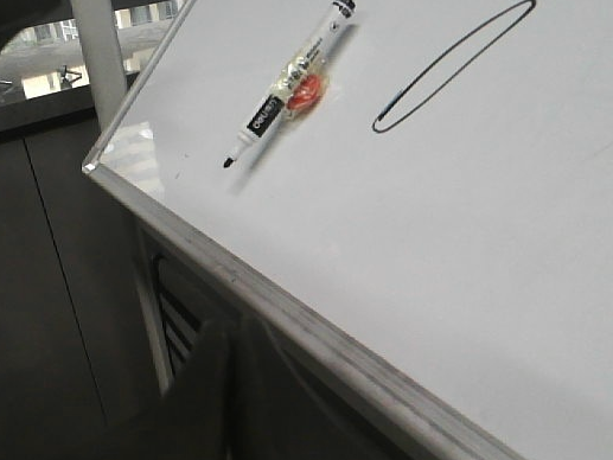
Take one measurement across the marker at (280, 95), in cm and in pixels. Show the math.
Actual size ≈ 13.7 cm
Edges: (227, 167), (351, 1)
Apparent size = √((351 - 227)² + (167 - 1)²) = 207 px
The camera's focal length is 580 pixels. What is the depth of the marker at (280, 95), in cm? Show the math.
Distance from the camera = focal length × actual size / apparent size = 580 × 13.7 / 207 = 38.4 cm
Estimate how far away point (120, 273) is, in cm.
120.7
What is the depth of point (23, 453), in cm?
122.7
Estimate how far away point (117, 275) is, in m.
1.206
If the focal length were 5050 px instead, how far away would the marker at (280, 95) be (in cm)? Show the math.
Distance from the camera = focal length × actual size / apparent size = 5050 × 13.7 / 207 = 334.2 cm
